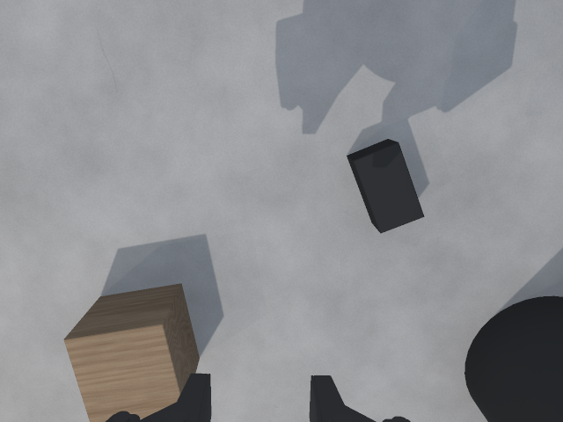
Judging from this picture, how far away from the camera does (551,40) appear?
0.791 feet

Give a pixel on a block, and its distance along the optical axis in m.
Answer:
(385, 185), 0.234 m

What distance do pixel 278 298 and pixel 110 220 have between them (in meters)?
0.11

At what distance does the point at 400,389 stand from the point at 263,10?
0.24 meters

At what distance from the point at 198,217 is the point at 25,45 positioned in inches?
5.12

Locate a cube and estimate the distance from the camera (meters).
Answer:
(133, 352), 0.221 meters

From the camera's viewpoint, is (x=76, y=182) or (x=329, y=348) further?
(x=329, y=348)

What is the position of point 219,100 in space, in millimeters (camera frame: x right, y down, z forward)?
(-34, -60, 243)

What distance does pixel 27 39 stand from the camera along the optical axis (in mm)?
232

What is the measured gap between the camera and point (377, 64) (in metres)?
0.24

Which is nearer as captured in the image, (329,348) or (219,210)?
(219,210)

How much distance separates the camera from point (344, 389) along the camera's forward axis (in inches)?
11.35

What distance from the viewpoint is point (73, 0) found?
22.8 centimetres

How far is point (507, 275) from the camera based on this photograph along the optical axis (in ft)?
0.89

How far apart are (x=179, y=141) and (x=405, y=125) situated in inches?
4.88

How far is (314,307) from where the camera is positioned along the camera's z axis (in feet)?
0.90

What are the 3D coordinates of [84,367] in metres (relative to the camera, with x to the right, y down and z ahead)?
(-0.100, 0.079, 0.223)

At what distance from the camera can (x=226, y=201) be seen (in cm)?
25.6
